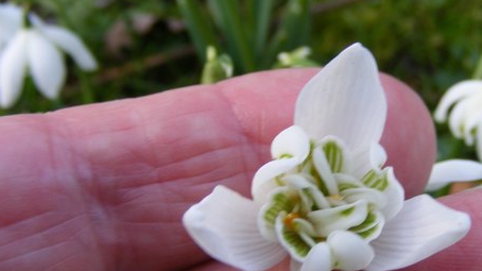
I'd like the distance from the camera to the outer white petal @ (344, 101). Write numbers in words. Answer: Fifteen centimetres
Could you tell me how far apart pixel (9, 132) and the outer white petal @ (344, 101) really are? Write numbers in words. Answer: Four centimetres
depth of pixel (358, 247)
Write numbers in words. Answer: Fourteen centimetres
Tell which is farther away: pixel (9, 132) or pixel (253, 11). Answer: Pixel (253, 11)
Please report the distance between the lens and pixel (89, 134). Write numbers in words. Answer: Sixteen centimetres
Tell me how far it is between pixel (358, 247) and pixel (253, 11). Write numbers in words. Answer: Twelve centimetres
